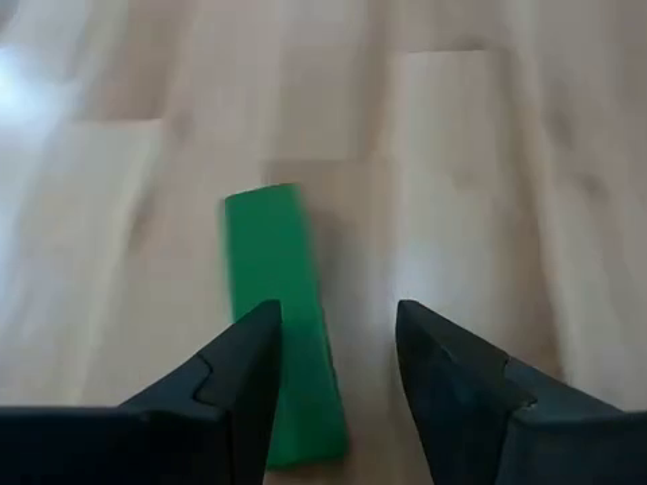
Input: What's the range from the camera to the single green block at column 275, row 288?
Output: It's roughly 0.116 m from the lens.
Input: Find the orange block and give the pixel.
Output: This image doesn't seem to have an orange block in it.
